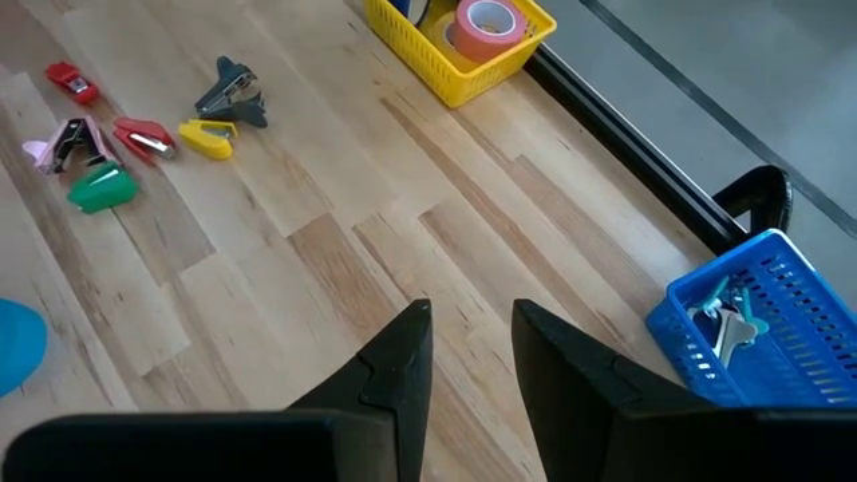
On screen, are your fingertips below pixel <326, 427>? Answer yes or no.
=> no
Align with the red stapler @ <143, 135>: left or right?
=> left
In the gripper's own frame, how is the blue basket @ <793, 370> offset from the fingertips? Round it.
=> right 26 cm, then down 15 cm, then forward 17 cm
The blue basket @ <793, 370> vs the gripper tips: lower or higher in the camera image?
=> lower
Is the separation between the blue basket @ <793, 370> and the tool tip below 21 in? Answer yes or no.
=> yes
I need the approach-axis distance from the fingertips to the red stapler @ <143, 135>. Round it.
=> 23 cm
